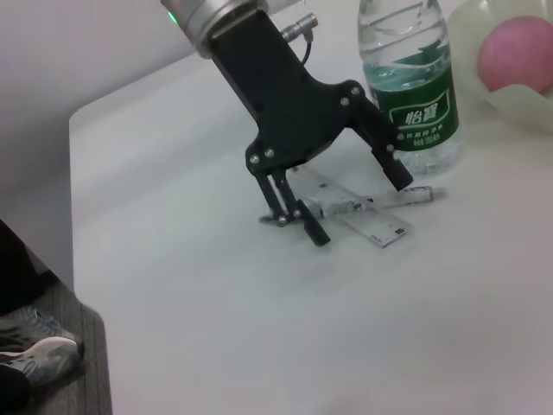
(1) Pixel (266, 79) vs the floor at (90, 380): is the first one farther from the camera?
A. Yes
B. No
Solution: B. No
